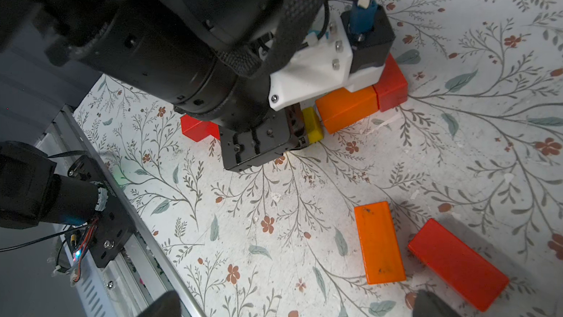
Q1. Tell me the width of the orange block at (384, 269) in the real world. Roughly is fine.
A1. 3cm.

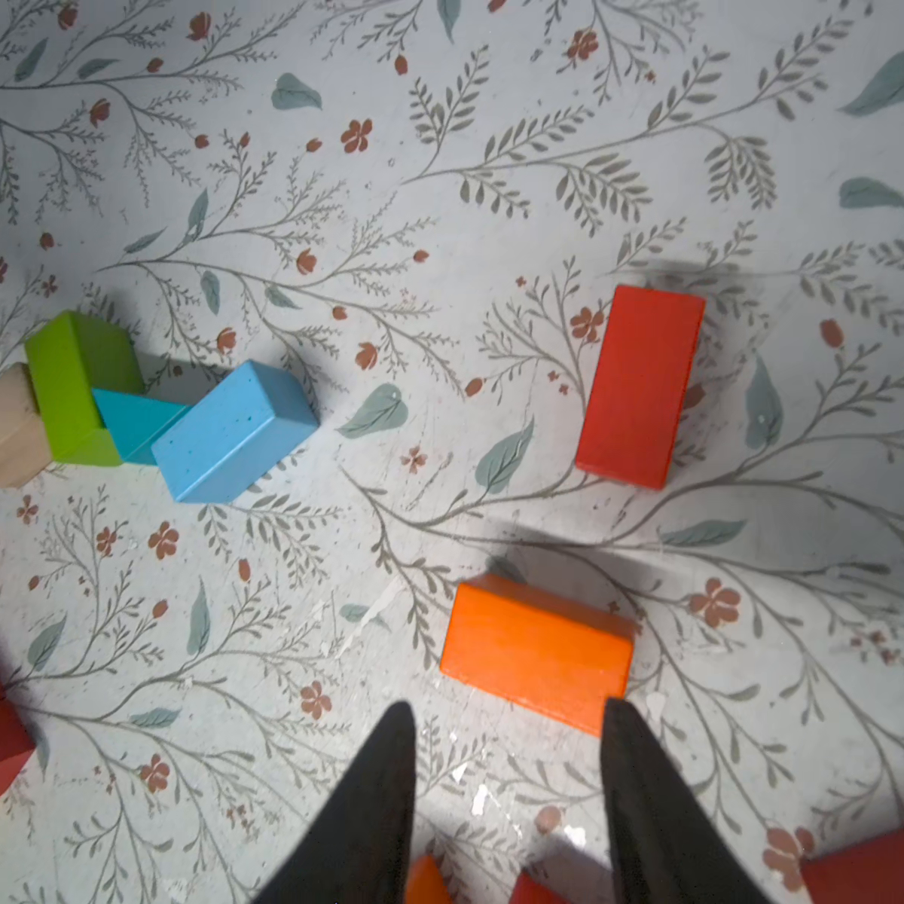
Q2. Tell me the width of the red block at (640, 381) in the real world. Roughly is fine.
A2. 3cm.

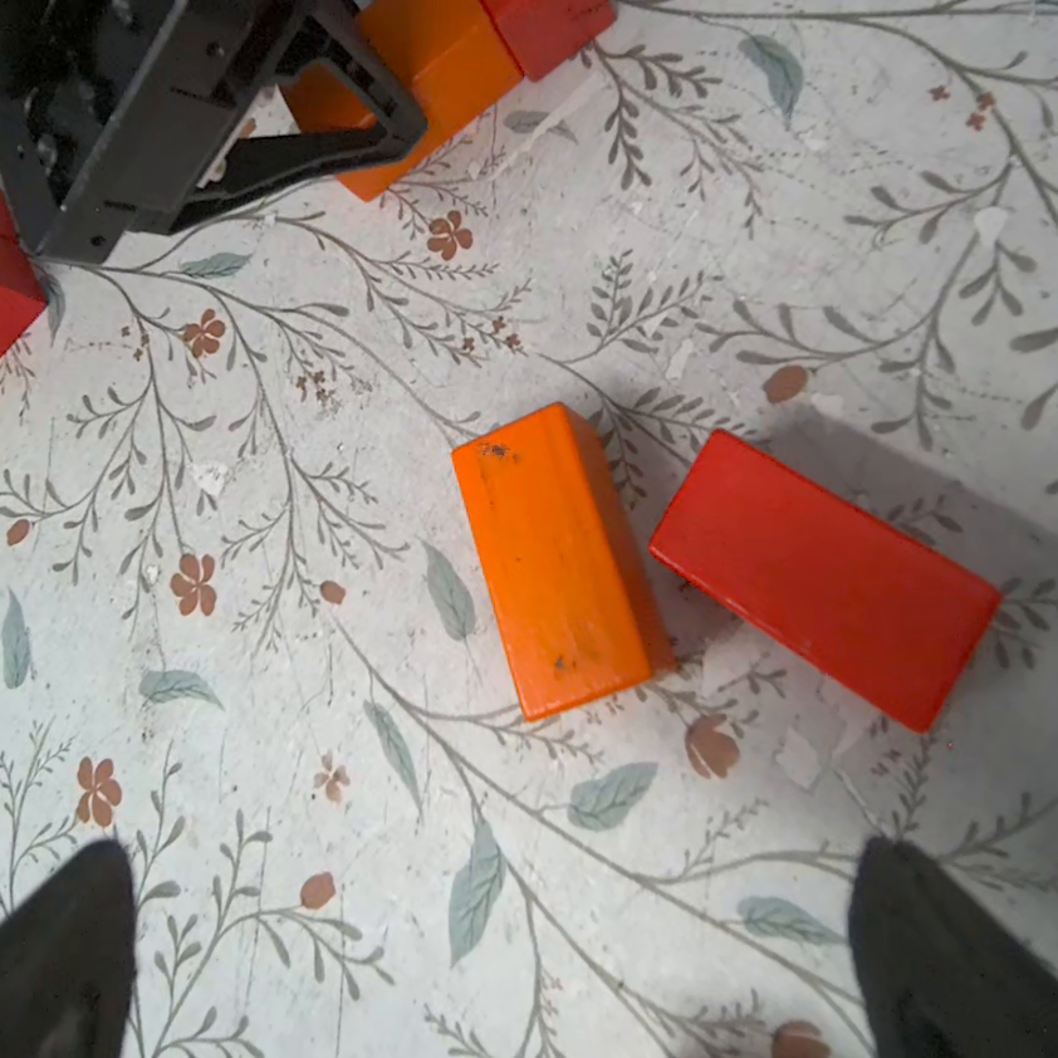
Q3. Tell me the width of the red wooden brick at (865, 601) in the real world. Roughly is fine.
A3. 3cm.

